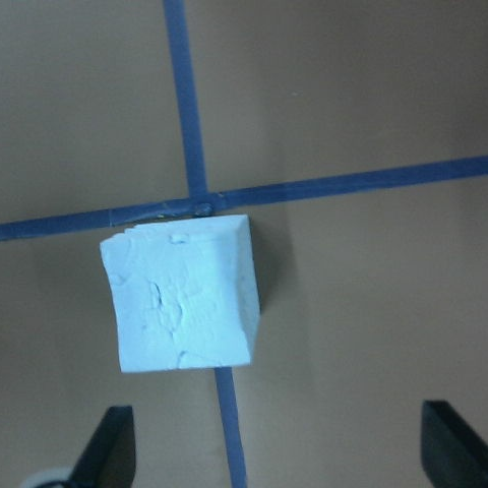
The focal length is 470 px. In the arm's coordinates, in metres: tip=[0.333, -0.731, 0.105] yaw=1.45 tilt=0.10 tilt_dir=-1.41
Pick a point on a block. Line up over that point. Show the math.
Block: at (182, 277)
Spot straight below the gripper: (280, 328)
Error right in the picture ~ -0.040 m
Error up in the picture ~ 0.040 m
Picture right, in the arm's axes = (cos(yaw), sin(yaw)) = (cos(1.45), sin(1.45)) = (0.121, 0.993)
Picture up, in the arm's axes = (-sin(yaw), cos(yaw)) = (-0.993, 0.121)
Move = error right * picture right + error up * picture up = -0.040 * (0.121, 0.993) + 0.040 * (-0.993, 0.121) = (-0.045, -0.035) m
New position = tip + move = (0.333, -0.731) + (-0.045, -0.035) = (0.288, -0.766) m
Length of the move = sqrt((-0.045)**2 + (-0.035)**2) = 0.057 m
Lined up before moving (within 0.02 m)? 0.057 >= 0.02, so no
